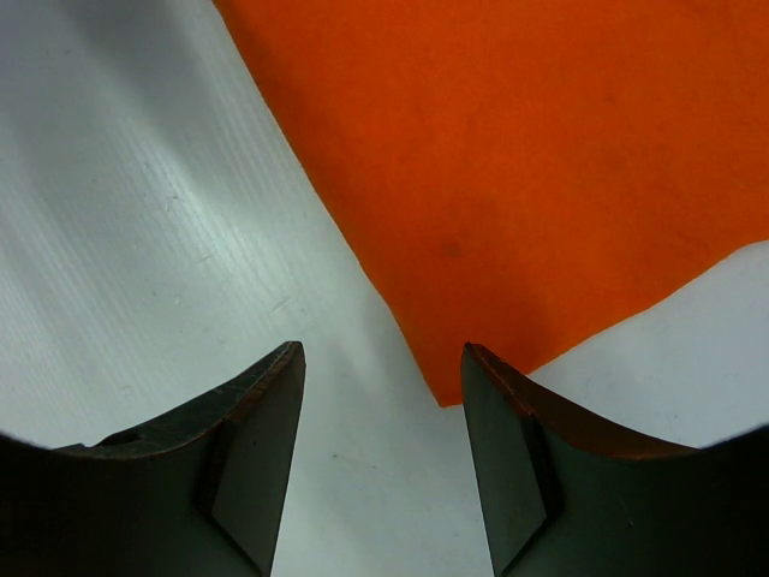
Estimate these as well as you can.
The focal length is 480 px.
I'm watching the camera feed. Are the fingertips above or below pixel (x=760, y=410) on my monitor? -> Above.
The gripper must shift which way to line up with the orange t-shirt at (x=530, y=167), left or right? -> Right.
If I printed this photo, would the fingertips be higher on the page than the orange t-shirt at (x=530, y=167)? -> No.
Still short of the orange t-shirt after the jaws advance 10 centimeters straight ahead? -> No.
